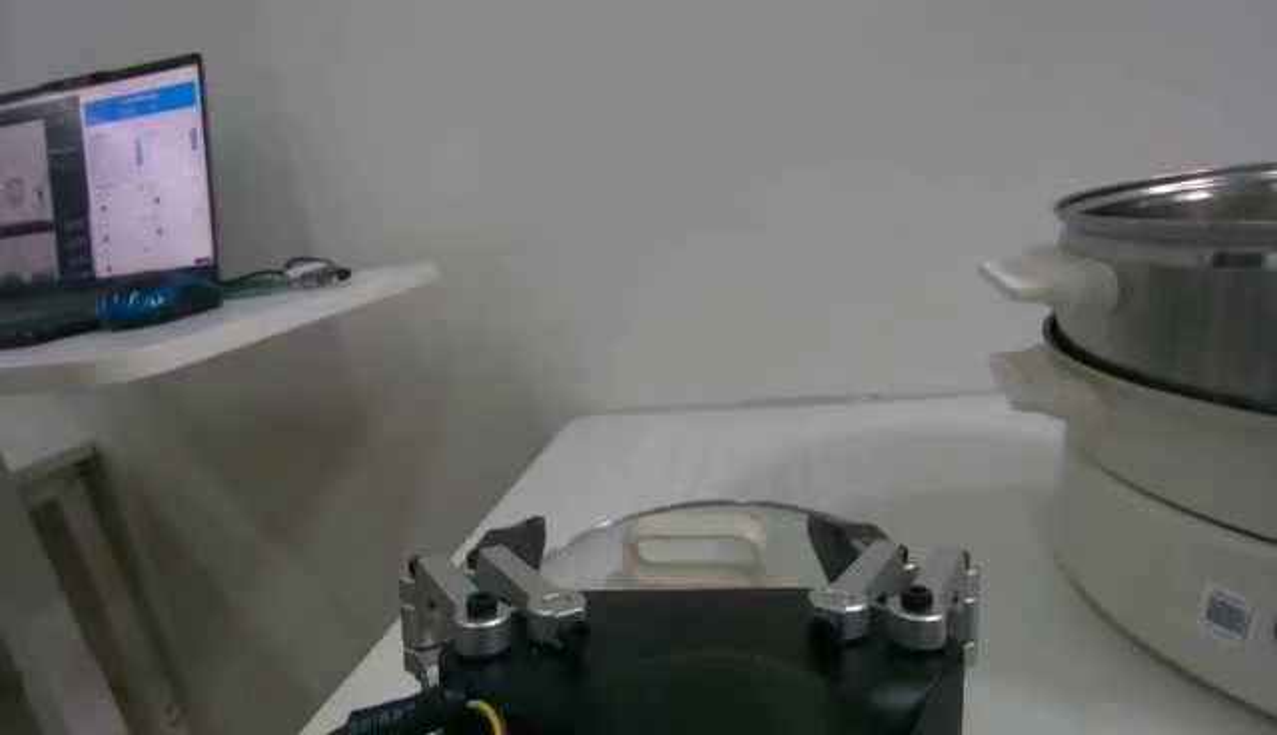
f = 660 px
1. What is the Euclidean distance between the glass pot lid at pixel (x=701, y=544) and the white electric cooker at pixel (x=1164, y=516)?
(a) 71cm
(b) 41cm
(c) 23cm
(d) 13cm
c
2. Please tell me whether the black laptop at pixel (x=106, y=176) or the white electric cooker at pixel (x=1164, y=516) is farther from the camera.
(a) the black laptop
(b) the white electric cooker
a
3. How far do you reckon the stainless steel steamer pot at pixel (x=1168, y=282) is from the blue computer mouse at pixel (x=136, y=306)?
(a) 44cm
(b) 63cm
b
